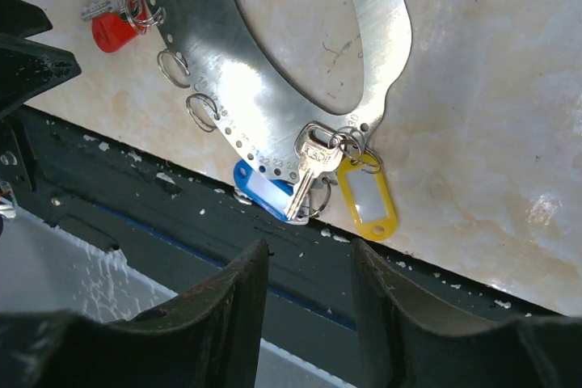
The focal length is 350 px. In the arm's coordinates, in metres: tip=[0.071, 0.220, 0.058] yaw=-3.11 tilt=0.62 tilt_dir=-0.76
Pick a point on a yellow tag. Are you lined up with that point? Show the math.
Yellow tag: pixel (362, 185)
Spot straight below the gripper: (348, 202)
Gap right in the image ≈ 0.007 m
Gap up in the image ≈ 0.011 m
Image right, in the arm's axes = (cos(yaw), sin(yaw)) = (cos(-3.11), sin(-3.11)) = (-1.000, -0.032)
Image up, in the arm's axes = (-sin(yaw), cos(yaw)) = (0.032, -1.000)
Move = gap right × image right + gap up × image up = 0.007 × (-1.000, -0.032) + 0.011 × (0.032, -1.000) = (-0.007, -0.011) m
Target = tip + move = (0.071, 0.220) + (-0.007, -0.011) = (0.064, 0.209) m
Distance to move = √((-0.007)² + (-0.011)²) = 0.013 m
Lined up (within 0.02 m)? 0.013 < 0.02, so yes
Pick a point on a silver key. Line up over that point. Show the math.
Silver key: pixel (319, 158)
Spot straight below the gripper: (348, 202)
Gap right in the image ≈ -0.016 m
Gap up in the image ≈ 0.023 m
Image right, in the arm's axes = (cos(yaw), sin(yaw)) = (cos(-3.11), sin(-3.11)) = (-1.000, -0.032)
Image up, in the arm's axes = (-sin(yaw), cos(yaw)) = (0.032, -1.000)
Move = gap right × image right + gap up × image up = -0.016 × (-1.000, -0.032) + 0.023 × (0.032, -1.000) = (0.017, -0.022) m
Target = tip + move = (0.071, 0.220) + (0.017, -0.022) = (0.088, 0.198) m
Distance to move = √(0.017² + (-0.022)²) = 0.028 m
Already lined up (within 0.02 m)? 0.028 ≥ 0.02, so no
